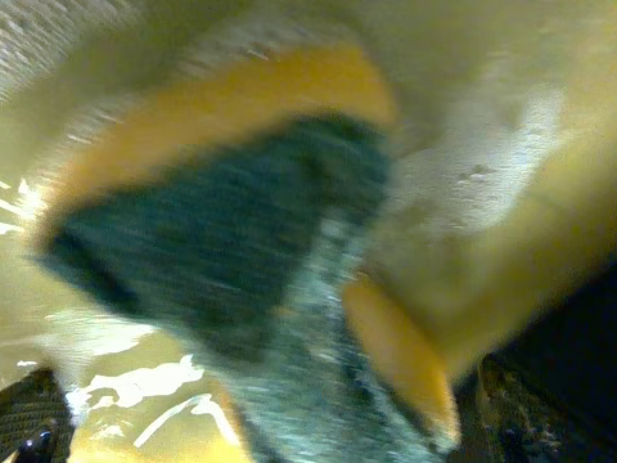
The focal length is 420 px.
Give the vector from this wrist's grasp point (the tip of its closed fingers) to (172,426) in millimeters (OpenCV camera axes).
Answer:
(-29, 18, 13)

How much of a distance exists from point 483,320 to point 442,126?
0.059 metres

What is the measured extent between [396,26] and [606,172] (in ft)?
0.204

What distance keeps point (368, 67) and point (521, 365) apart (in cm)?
9.8

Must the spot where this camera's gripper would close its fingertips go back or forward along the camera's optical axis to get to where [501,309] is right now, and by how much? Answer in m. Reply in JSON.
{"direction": "forward", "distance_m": 0.018}

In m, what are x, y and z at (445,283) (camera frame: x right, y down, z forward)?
(0.033, 0.013, 0.104)

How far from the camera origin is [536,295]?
4.48 inches

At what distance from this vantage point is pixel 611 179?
0.098m

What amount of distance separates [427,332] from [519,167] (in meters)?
0.047

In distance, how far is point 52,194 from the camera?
0.066 metres

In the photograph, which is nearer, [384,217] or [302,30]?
[302,30]

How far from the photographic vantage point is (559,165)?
0.303 feet

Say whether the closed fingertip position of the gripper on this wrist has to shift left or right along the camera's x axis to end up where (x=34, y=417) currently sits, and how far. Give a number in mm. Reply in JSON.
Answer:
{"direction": "left", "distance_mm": 44}

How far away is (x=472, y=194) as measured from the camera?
0.299 ft

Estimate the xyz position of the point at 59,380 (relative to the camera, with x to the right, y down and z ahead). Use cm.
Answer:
(-5.4, 3.2, 8.6)

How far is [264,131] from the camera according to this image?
0.199 ft

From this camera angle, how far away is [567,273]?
112 millimetres

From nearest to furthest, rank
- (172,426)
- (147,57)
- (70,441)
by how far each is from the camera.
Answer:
(147,57)
(70,441)
(172,426)

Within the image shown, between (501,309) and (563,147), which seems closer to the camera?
(563,147)

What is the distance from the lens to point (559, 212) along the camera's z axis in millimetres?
100

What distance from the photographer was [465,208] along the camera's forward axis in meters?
0.093

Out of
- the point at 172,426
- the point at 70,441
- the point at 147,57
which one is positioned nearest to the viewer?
the point at 147,57

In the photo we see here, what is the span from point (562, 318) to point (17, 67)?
137mm

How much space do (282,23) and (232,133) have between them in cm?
2.0

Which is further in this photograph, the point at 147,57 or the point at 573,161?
the point at 573,161

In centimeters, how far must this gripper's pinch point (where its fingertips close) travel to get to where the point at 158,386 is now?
3.0

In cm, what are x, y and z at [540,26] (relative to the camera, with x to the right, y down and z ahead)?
(4.0, -3.6, 7.5)
